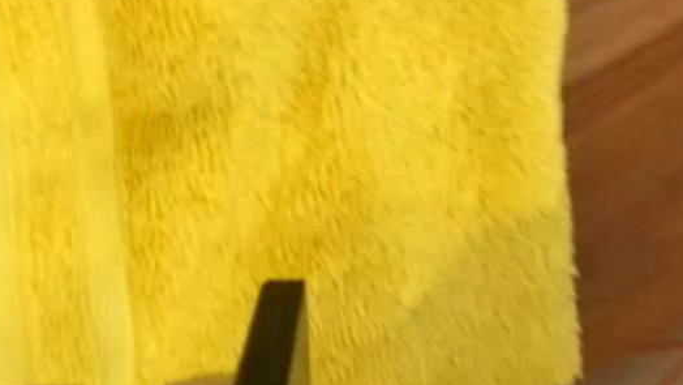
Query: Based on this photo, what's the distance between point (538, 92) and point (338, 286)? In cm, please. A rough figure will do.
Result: 7 centimeters
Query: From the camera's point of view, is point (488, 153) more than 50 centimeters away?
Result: no
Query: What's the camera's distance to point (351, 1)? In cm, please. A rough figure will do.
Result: 23 centimeters
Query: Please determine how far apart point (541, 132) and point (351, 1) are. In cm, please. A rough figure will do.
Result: 6 centimeters
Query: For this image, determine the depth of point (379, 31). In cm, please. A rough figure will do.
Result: 24 centimeters
